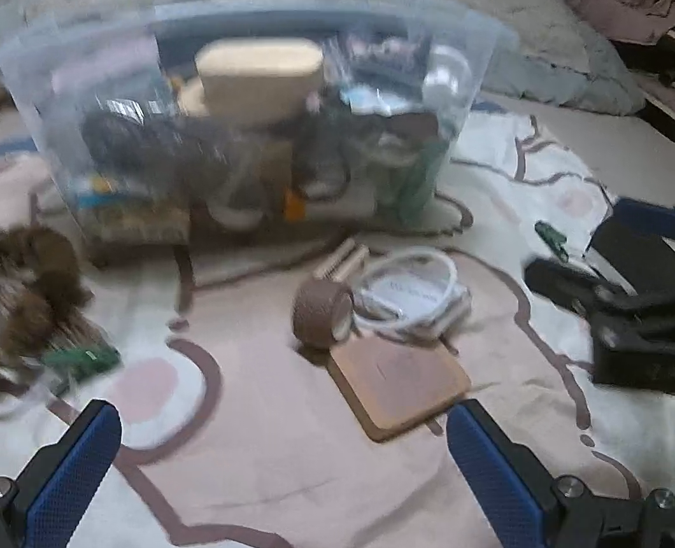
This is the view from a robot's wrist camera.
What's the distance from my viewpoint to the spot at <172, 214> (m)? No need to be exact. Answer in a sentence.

In camera coordinates, the spot at <172, 214> has a depth of 0.28 m.

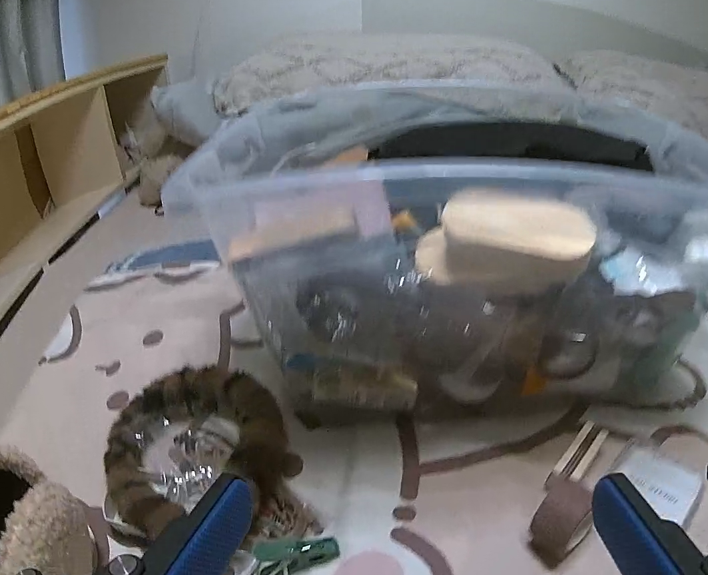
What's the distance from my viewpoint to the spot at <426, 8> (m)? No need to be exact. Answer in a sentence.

In camera coordinates, the spot at <426, 8> has a depth of 0.91 m.

